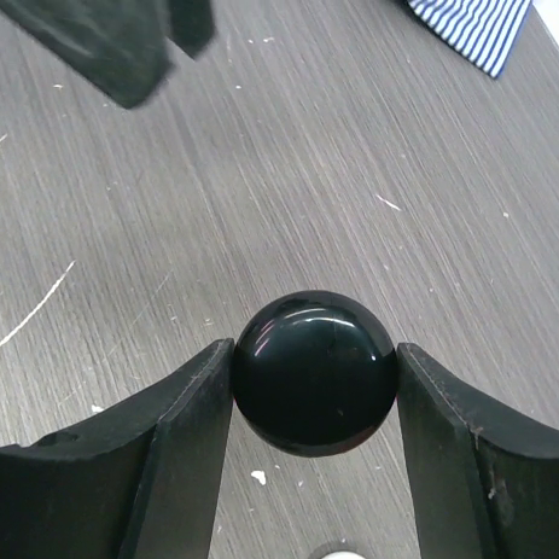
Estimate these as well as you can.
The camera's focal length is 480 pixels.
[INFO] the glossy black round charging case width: 4.7 cm.
